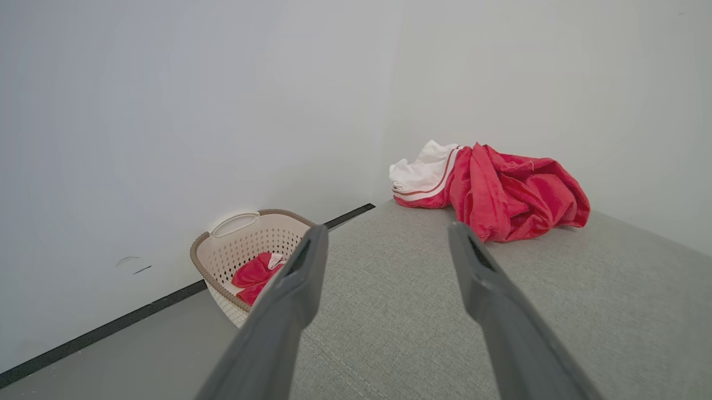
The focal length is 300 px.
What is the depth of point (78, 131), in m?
0.400
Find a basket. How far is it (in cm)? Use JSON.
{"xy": [272, 228], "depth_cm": 75.0}
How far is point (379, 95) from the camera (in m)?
0.864
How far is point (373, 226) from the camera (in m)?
0.387
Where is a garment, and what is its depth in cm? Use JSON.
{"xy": [538, 207], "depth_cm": 36.2}
